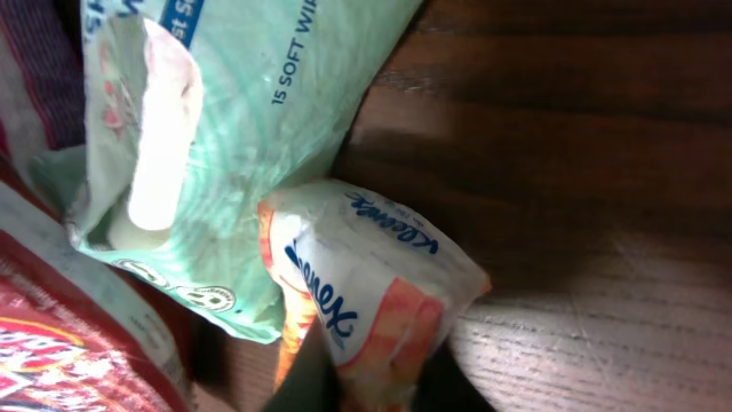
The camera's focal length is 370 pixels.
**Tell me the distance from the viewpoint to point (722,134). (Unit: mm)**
64 millimeters

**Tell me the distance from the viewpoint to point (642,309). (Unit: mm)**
79 millimeters

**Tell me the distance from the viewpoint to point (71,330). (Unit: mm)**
89 millimeters

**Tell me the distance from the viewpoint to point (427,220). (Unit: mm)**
92 millimeters

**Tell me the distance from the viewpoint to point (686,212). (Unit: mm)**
70 millimeters

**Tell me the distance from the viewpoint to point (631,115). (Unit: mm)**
69 millimeters

